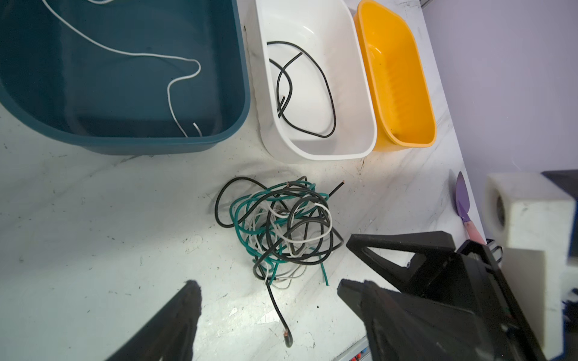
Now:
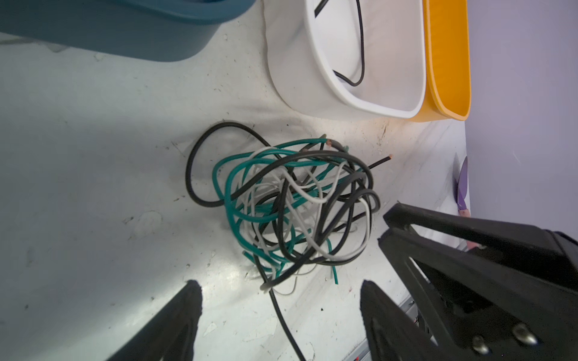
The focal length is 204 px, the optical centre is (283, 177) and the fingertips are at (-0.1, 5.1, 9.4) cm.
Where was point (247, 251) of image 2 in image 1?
[252, 257]
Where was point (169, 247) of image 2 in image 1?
[206, 256]
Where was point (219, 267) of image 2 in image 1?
[237, 269]
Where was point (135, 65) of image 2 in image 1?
[186, 155]
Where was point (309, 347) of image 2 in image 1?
[309, 336]
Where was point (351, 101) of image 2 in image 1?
[309, 158]
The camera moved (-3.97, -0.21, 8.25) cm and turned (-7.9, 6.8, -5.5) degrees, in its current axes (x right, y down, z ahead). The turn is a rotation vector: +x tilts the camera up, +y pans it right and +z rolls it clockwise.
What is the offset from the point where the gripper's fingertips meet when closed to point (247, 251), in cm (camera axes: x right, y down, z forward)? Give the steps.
Match in image 1: (252, 257)
Lens distortion: small, but non-square pixels can throw off triangulation
Depth by eye ≈ 15.5 cm
Right of the camera ≈ -2.8 cm
Down from the camera ≈ 5.3 cm
From the fingertips = (right, down, depth) − fingertips = (-2.8, 5.3, 15.5) − (-0.1, 5.1, 9.4) = (-2.7, 0.2, 6.1) cm
Between the fingers? no
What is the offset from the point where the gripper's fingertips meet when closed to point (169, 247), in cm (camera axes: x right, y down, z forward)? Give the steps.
Match in image 1: (206, 256)
Lens distortion: small, but non-square pixels can throw off triangulation
Depth by eye ≈ 12.7 cm
Right of the camera ≈ -7.2 cm
Down from the camera ≈ 4.1 cm
From the fingertips = (right, down, depth) − fingertips = (-7.2, 4.1, 12.7) − (-0.1, 5.1, 9.4) = (-7.1, -1.0, 3.3) cm
Between the fingers? no
